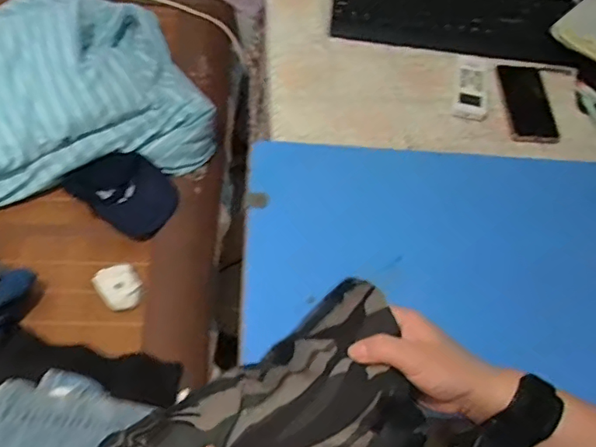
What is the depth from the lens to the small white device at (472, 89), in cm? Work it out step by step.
Opposite edges: (476, 65), (468, 119)
Physical size across the line of sight ≈ 9.1 cm
Size in the image = √((476 − 468)² + (119 − 65)²) = 55 px
Focal length ≈ 540 px
Depth = focal length × physical size / size in the image = 540 × 9.1 / 55 = 89.3 cm
